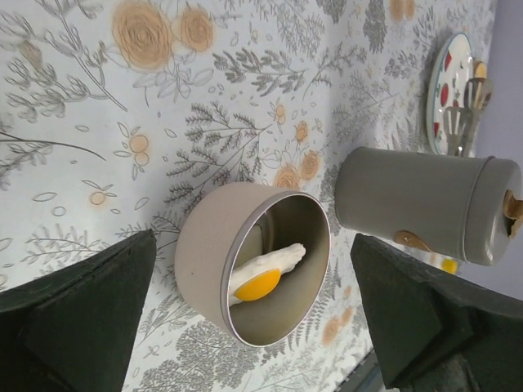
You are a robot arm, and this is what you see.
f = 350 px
Of the lid or the fried egg located at (254, 278), which would a right-moving sweep hit last?

The lid

Should a planner that only sees the left half of the picture be able to grasp the lid?

No

